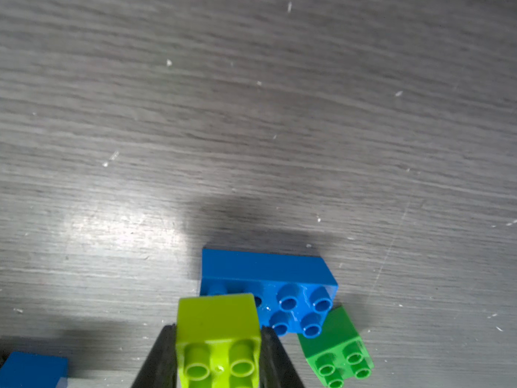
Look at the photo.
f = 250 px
Input: my fingertips and the lime green brick near <219, 340>: how far apart?
Output: 12 mm
Input: Work out how far left or right the small blue brick near <293, 285> is from the claw.
Output: 29 mm to the right
Input: Approach-axis distance from fingertips to the small blue brick near <293, 285>, please.
Output: 21 mm
